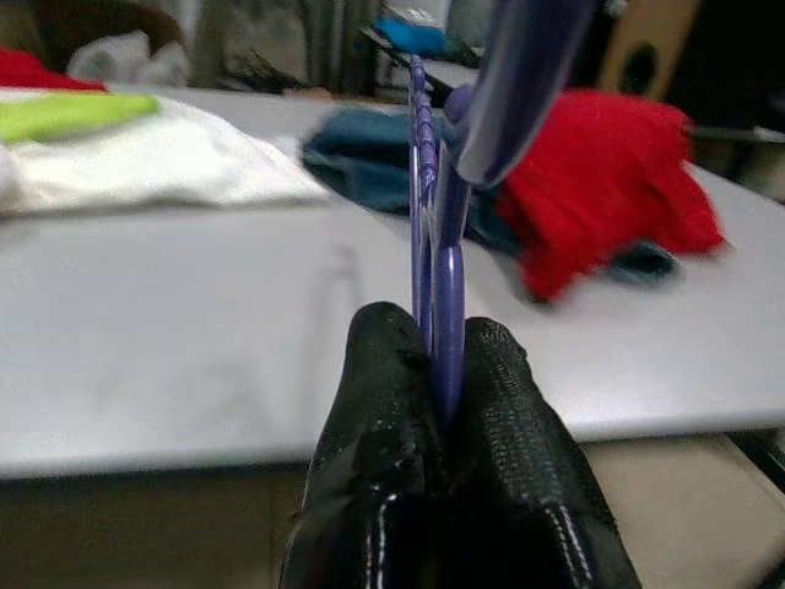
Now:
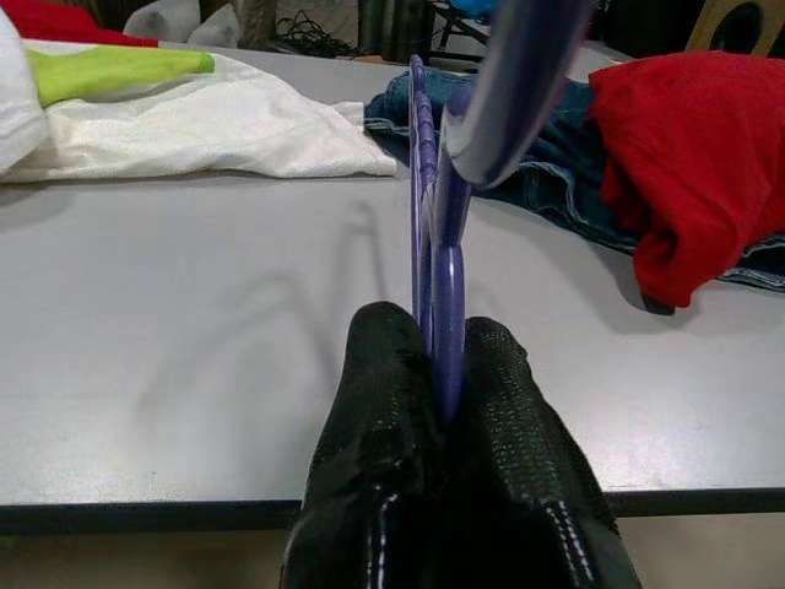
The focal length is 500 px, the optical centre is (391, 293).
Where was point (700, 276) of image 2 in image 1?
[567, 273]
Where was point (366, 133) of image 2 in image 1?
[301, 165]
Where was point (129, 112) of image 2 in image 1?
[81, 152]
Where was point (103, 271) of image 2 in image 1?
[63, 289]
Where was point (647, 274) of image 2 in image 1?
[527, 274]
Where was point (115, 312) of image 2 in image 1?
[75, 321]
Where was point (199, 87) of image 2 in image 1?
[146, 128]
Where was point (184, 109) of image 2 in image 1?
[133, 148]
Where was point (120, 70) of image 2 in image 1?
[73, 115]
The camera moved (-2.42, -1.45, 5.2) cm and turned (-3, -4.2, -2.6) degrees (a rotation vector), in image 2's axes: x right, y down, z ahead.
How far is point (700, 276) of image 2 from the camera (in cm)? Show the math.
Match in image 1: (567, 273)
Lens distortion: small
With the camera's turn undone = (567, 273) rotated by (3, 4.2, 2.6) degrees = (611, 255)
Parallax in x = 611 - 700 = -89 px
Pixels from centre = 611 - 391 = 220 px
Depth = (focal length × move right - pixels from centre × move ahead) / parallax = (500 × (-2.42) - 220 × 5.2) / (-89) = (-1210 - 1144) / (-89) = -2354 / (-89) = 26.4 cm
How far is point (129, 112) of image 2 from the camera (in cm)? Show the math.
Match in image 1: (81, 152)
Lens distortion: small
With the camera's turn undone = (81, 152) rotated by (3, 4.2, 2.6) degrees = (132, 117)
Parallax in y = 117 - 112 = 5 px, too small to triangulate
Depth ≈ 36.5 cm
